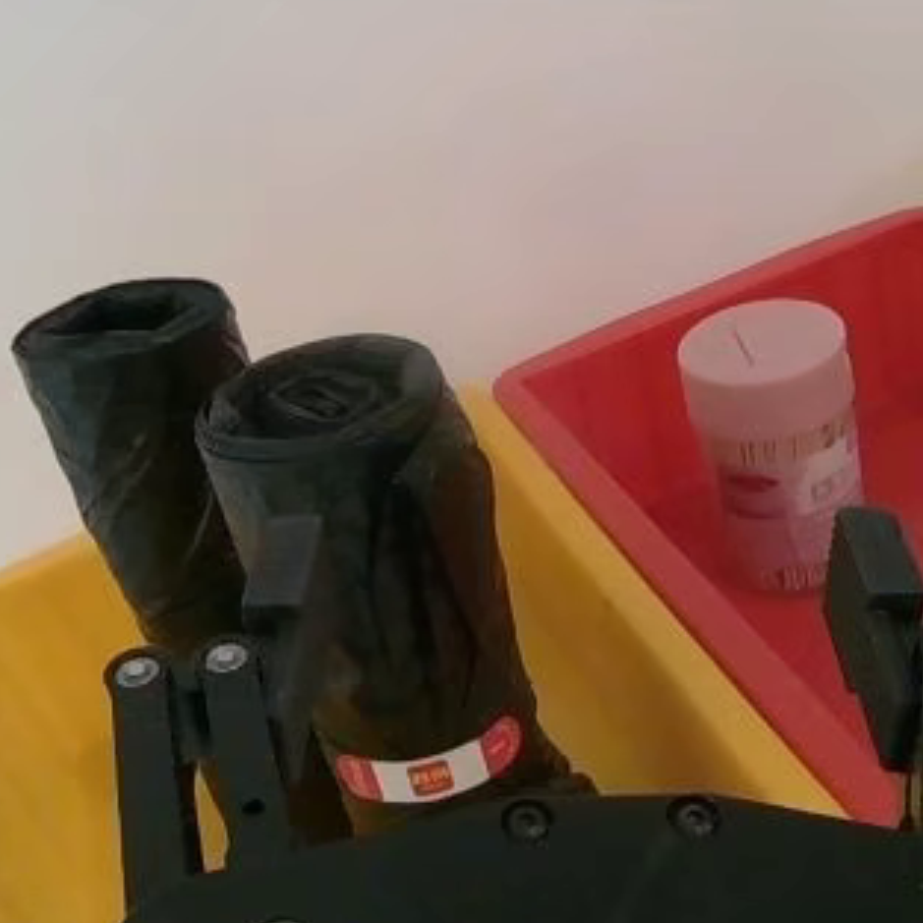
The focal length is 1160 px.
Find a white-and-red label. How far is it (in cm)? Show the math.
Location: (420, 779)
Endpoints: (347, 788), (519, 748)
Size in the image = √((519 − 347)² + (788 − 748)²) = 177 px
Actual size ≈ 3.4 cm
Depth = focal length × actual size / size in the image = 1160 × 3.4 / 177 = 22.3 cm
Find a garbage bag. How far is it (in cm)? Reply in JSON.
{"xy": [349, 432], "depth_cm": 18.4}
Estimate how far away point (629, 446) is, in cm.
41.2
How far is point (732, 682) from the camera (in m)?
0.255
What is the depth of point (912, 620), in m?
0.160
